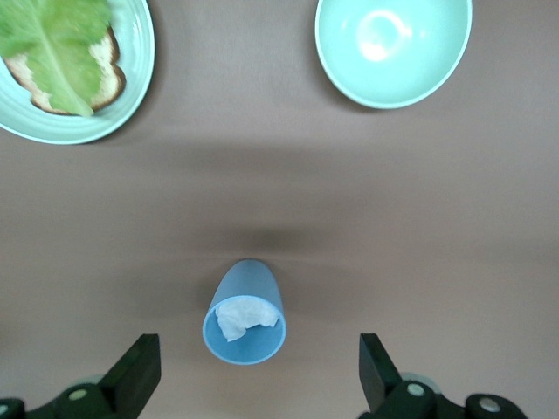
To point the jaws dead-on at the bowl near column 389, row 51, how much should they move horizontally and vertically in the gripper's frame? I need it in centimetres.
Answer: Centering the claw on the bowl near column 389, row 51 means moving it 12 centimetres to the right and 21 centimetres up.
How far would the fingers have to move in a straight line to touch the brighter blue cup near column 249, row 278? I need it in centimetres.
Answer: From the fingertips, the distance to the brighter blue cup near column 249, row 278 comes to 19 centimetres.
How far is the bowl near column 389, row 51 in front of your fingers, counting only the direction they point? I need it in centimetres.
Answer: Along where the gripper points, the separation between its tips and the bowl near column 389, row 51 is 19 centimetres.
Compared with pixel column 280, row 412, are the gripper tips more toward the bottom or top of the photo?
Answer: The gripper tips are nearer the top of the photo than pixel column 280, row 412.
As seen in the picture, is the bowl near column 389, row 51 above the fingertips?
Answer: Yes.
